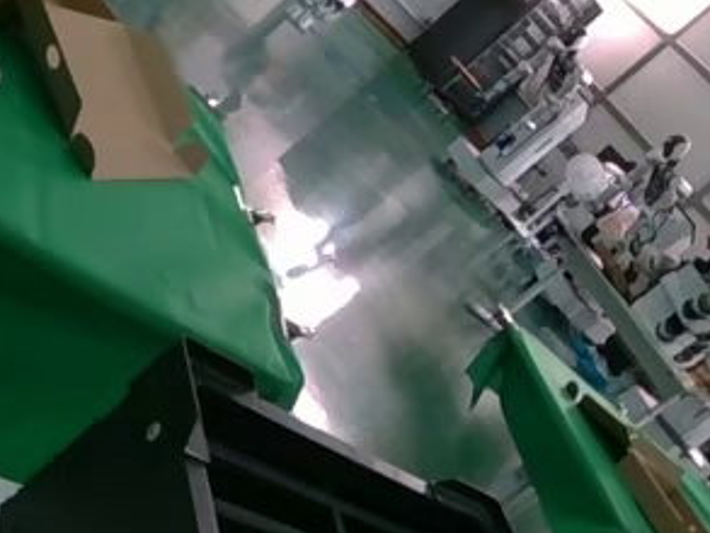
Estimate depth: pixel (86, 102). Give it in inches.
roughly 39.3 inches
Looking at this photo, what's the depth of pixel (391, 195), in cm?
roughly 574.0 centimeters
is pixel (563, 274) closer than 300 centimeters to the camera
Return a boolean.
false
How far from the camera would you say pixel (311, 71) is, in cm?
roughly 614.2 centimeters
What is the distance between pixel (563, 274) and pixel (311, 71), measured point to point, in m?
roughly 2.163 meters
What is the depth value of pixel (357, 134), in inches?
roughly 237.8 inches
